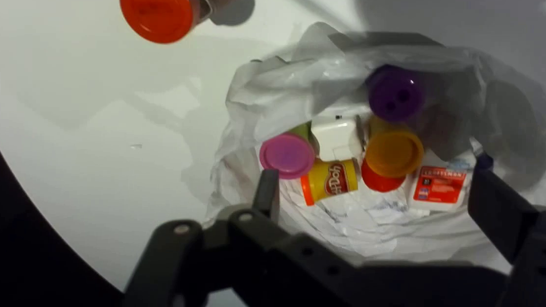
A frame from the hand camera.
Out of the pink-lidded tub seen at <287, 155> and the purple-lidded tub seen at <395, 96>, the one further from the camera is the pink-lidded tub.
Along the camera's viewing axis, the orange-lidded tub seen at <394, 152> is 0.323 metres out.
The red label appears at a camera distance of 0.359 metres.
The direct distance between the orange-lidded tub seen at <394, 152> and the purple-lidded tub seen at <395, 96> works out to 0.061 metres.
